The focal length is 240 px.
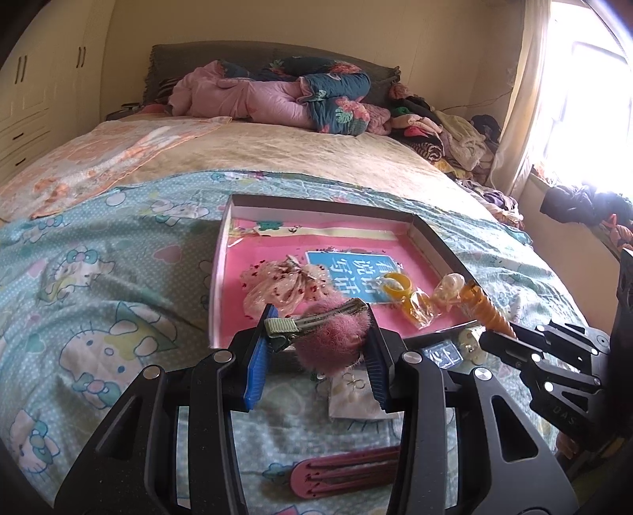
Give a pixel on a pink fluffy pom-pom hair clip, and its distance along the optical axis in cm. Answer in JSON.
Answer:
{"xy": [330, 335], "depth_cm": 9.8}

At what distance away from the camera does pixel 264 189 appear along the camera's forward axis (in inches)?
16.51

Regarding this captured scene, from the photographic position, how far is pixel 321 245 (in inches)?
12.33

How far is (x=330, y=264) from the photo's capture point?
0.931ft

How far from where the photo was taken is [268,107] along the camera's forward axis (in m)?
1.003

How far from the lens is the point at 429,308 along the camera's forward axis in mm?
247

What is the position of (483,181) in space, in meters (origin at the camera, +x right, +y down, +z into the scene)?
(1.328, -0.559, 1.540)

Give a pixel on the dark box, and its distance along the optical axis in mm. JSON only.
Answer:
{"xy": [435, 238], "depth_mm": 343}

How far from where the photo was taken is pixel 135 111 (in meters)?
1.357

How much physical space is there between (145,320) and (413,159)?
115.5 cm

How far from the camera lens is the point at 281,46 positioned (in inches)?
56.90

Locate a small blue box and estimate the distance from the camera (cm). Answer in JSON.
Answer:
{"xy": [443, 355], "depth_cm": 18.2}

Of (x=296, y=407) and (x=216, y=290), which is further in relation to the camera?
(x=216, y=290)

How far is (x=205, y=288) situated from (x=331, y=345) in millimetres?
169

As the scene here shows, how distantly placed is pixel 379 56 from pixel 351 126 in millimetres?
1312

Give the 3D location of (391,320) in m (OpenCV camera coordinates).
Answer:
(0.078, 0.070, 0.236)

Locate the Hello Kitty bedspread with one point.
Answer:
(99,317)

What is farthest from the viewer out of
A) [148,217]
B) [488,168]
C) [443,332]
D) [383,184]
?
[488,168]

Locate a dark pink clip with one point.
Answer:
(344,473)

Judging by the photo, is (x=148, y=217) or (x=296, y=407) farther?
(x=148, y=217)

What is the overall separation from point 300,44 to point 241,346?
90.62 inches

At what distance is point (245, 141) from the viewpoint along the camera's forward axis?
0.693 m

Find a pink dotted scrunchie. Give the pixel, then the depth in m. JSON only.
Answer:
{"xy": [285, 287], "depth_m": 0.185}
